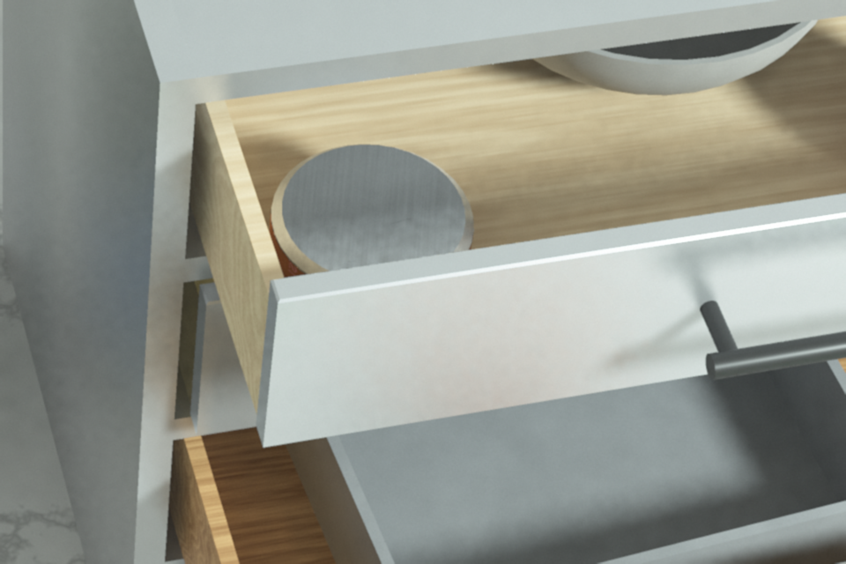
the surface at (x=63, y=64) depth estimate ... 1.48 m
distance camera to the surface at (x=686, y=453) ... 1.57 m
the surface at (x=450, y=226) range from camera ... 1.31 m
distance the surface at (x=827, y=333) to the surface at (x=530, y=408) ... 0.28 m
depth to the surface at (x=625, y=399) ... 1.59 m
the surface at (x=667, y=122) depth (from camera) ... 1.41 m
